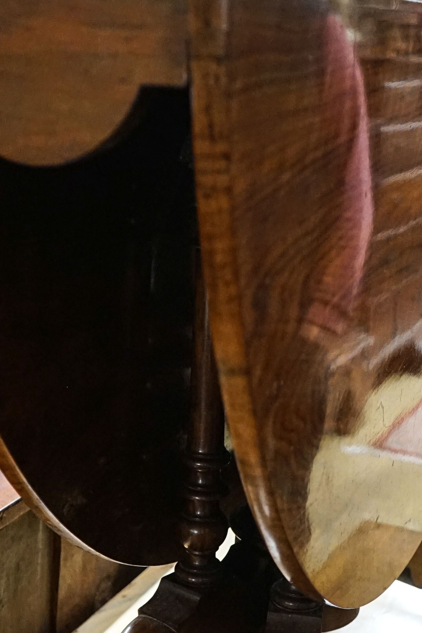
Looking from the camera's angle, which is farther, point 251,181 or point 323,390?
point 323,390

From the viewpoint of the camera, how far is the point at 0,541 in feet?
4.83

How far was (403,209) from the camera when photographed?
2.88 ft

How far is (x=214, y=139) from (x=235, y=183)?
0.09 ft

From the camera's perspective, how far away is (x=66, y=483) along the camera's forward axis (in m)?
0.99

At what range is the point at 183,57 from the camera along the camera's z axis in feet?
2.04

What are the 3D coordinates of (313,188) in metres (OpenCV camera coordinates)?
(0.07, -0.08, 0.71)

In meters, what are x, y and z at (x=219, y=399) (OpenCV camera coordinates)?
(0.01, 0.08, 1.07)

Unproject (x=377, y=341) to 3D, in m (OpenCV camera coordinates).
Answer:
(0.13, 0.02, 0.88)

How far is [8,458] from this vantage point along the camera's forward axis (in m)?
0.87

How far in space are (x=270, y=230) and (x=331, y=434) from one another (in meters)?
0.21

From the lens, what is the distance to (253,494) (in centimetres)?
71

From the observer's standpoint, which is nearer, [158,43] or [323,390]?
[158,43]

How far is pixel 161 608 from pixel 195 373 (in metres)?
0.23

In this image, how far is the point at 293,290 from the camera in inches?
27.6

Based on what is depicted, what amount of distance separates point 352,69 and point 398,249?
189mm

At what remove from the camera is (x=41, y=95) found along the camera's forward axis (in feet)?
2.22

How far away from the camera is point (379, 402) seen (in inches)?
36.0

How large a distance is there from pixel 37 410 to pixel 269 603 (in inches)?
12.3

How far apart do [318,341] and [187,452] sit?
0.37 metres

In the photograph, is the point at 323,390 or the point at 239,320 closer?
the point at 239,320
